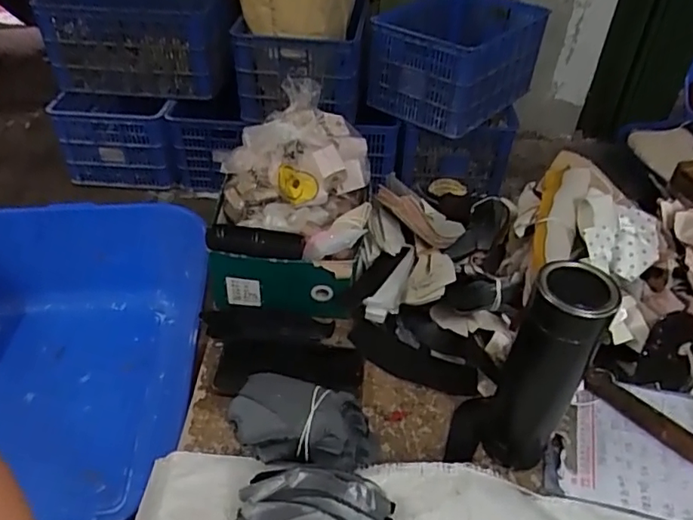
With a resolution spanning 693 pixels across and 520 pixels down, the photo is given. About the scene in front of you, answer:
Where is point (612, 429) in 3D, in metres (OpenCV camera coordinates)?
(0.279, 0.178, 0.577)

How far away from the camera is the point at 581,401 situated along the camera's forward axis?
0.606 meters

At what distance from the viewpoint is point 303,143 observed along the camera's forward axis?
721mm

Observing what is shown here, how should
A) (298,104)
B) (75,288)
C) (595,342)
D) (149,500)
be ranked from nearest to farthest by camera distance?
(595,342), (149,500), (298,104), (75,288)

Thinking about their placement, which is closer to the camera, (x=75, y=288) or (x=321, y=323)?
(x=321, y=323)

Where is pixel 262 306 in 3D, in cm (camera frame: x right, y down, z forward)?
(-10.4, 5.7, 68.1)

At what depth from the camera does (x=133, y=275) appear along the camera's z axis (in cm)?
101.7

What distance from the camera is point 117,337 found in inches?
39.19

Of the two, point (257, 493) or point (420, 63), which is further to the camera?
point (420, 63)

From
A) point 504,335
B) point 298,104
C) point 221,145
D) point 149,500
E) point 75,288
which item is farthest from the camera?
point 221,145

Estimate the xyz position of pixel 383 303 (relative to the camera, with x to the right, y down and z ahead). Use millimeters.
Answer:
(44, 52, 655)

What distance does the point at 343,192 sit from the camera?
2.431ft

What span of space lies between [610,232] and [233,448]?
47.4 centimetres

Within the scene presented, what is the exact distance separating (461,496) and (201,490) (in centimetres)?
23.8

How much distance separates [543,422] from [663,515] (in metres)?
0.139

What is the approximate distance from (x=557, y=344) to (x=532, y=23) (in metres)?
2.060

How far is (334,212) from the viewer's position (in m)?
0.746

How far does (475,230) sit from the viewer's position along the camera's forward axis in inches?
29.59

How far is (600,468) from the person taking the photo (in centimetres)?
55.2

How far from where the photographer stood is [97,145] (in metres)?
1.948

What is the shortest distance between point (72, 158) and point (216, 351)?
167.8 centimetres

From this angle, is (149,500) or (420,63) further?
(420,63)

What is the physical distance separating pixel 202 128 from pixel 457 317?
1486 mm
